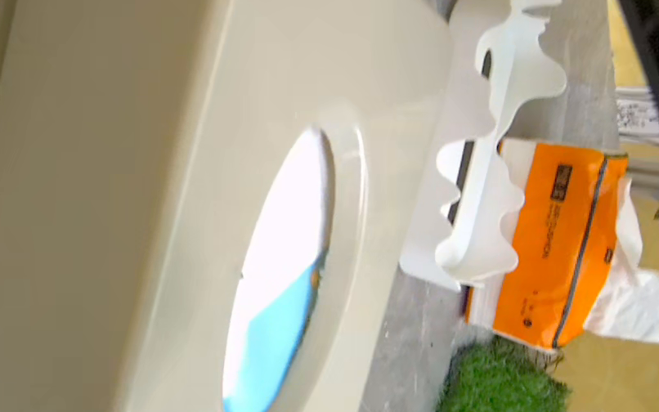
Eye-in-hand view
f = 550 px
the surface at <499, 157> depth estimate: 507 millimetres.
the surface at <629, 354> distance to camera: 879 millimetres.
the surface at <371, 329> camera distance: 199 millimetres.
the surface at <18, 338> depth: 131 millimetres.
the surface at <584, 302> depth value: 509 millimetres.
